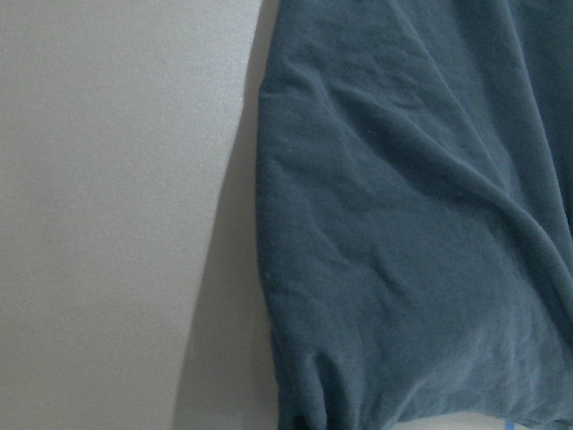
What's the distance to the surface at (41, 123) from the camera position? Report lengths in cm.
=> 14.1 centimetres from the camera.
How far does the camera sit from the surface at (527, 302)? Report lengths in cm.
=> It's roughly 24.6 centimetres from the lens.
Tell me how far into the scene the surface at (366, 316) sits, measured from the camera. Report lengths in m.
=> About 0.198 metres from the camera.
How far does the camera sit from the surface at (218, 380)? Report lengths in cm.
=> That's 16.5 centimetres.
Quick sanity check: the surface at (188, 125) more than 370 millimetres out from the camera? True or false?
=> False.
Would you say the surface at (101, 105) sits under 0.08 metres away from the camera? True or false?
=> False.
